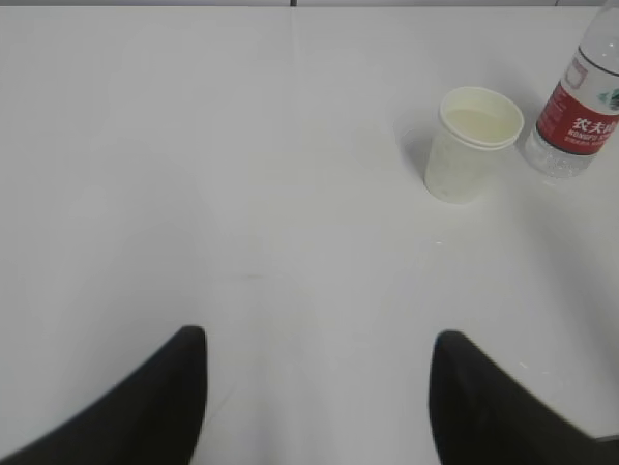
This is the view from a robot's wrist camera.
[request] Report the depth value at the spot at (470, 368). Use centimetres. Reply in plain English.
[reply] Approximately 9.9 centimetres.
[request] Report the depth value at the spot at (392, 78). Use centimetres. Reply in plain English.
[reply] Approximately 57.6 centimetres.
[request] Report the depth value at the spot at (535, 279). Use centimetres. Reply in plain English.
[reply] Approximately 41.4 centimetres.
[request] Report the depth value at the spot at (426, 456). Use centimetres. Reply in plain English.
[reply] Approximately 32.4 centimetres.
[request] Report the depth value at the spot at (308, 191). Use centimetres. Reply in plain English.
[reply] Approximately 46.0 centimetres.
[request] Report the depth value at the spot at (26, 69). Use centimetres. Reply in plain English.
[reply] Approximately 54.1 centimetres.
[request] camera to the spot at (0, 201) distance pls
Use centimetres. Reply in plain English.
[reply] It's 42.9 centimetres away.
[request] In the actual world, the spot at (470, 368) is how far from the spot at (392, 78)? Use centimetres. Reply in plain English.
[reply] I'd say 52.2 centimetres.
